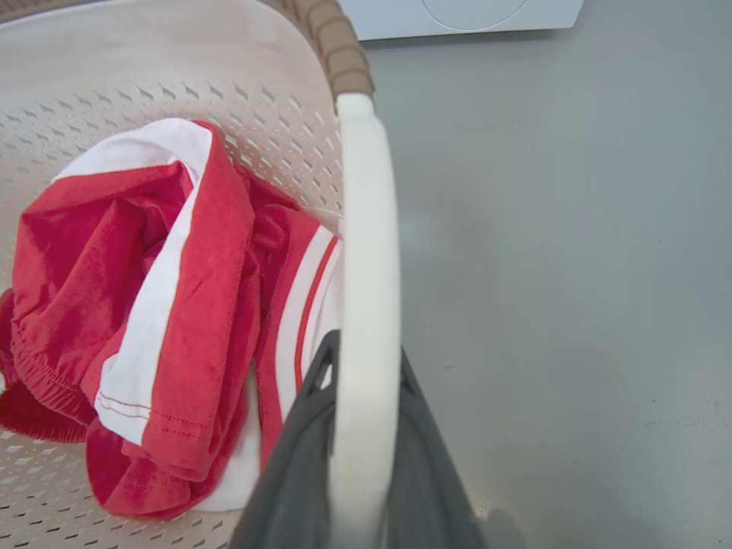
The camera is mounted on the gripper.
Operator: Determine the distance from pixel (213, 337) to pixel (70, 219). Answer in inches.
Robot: It comes to 3.7 in.
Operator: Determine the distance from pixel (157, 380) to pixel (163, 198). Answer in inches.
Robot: It comes to 3.3 in.
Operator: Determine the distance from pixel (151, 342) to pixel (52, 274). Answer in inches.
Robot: It comes to 2.8 in.
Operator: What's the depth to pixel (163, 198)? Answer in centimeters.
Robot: It's 16.7 cm away.
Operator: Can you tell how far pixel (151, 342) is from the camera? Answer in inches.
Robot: I'd estimate 5.2 in.
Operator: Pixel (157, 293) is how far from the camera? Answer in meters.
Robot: Pixel (157, 293) sits about 0.134 m away.
